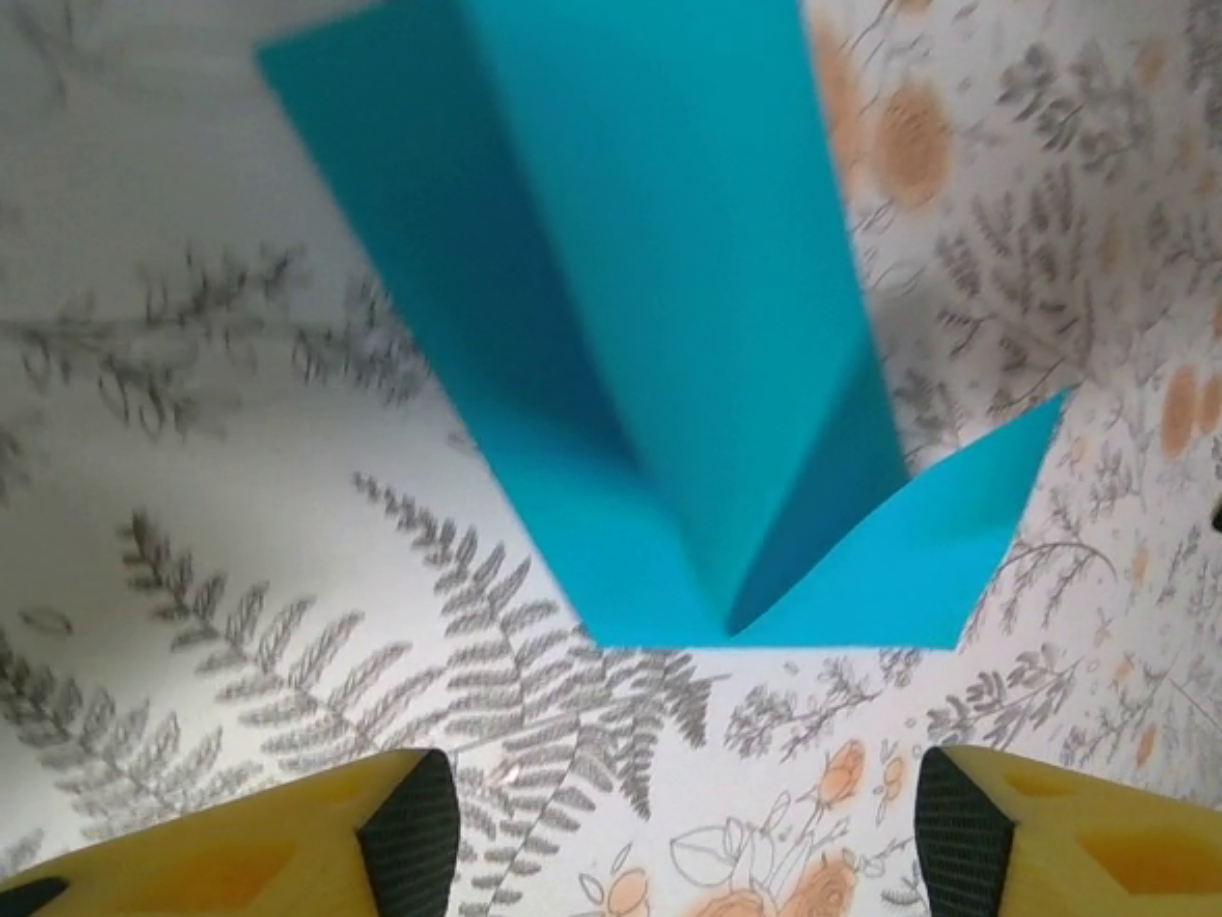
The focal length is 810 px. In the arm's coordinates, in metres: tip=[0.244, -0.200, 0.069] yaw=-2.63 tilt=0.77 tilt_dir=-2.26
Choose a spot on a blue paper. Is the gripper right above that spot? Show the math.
Blue paper: pixel (584, 177)
Going straight down, the gripper lands at: (456, 647)
Error right in the picture ≈ 0.027 m
Error up in the picture ≈ 0.077 m
Picture right, in the arm's axes = (cos(yaw), sin(yaw)) = (cos(-2.63), sin(-2.63)) = (-0.872, -0.490)
Picture up, in the arm's axes = (-sin(yaw), cos(yaw)) = (0.490, -0.872)
Move = error right · picture right + error up · picture up = 0.027 · (-0.872, -0.490) + 0.077 · (0.490, -0.872) = (0.014, -0.080) m
Goal = tip + move = (0.244, -0.200) + (0.014, -0.080) = (0.258, -0.280) m
Distance to move = √(0.014² + (-0.080)²) = 0.081 m
Lined up (within 0.02 m)? 0.081 ≥ 0.02, so no
